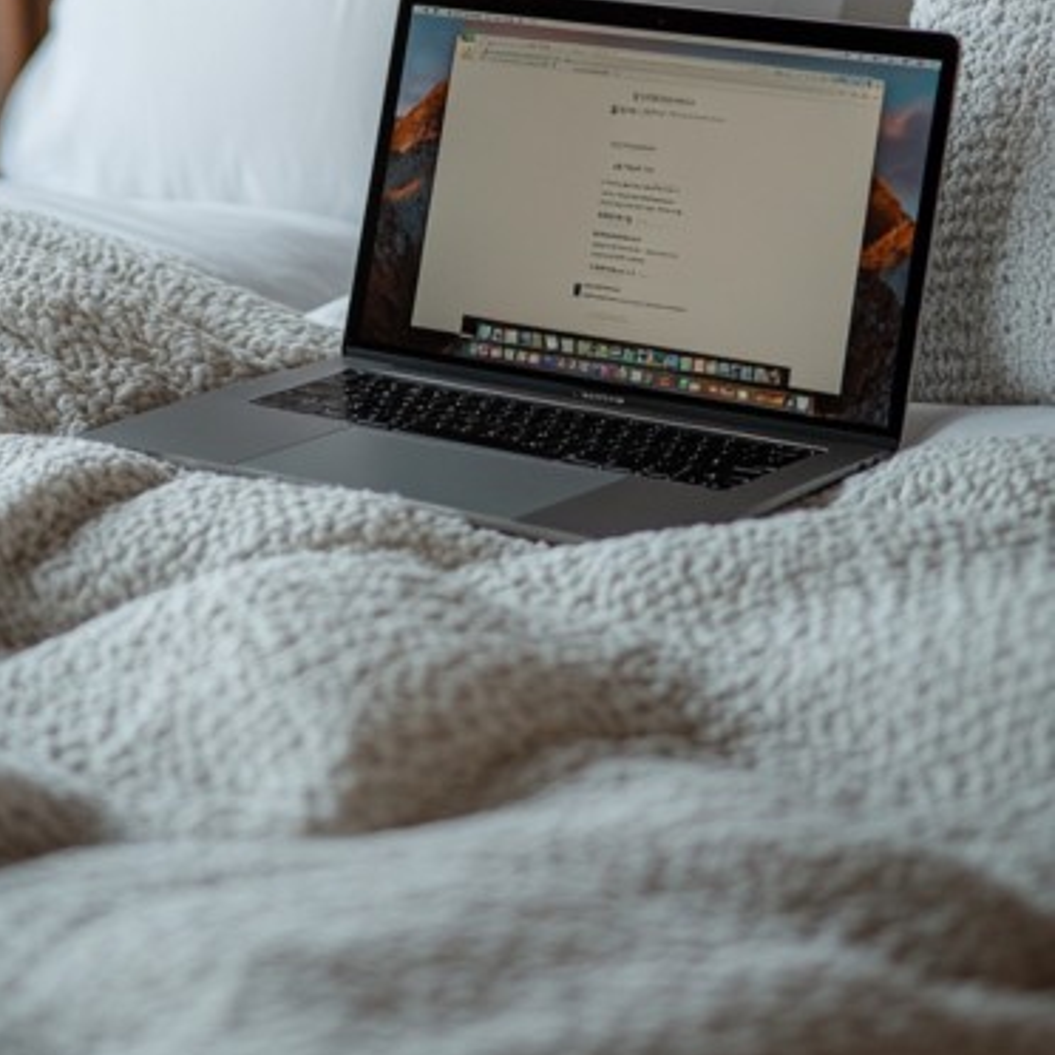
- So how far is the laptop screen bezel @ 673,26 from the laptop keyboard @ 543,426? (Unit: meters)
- Just about 0.267 meters.
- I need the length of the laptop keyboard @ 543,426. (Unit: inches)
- About 11.9 inches, I think.
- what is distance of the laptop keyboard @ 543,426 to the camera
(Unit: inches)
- Depth: 92.6 inches.
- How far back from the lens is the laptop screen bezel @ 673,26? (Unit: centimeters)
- It's 247.3 centimeters away.
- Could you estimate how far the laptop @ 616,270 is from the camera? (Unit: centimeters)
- Roughly 244.1 centimeters from the viewpoint.
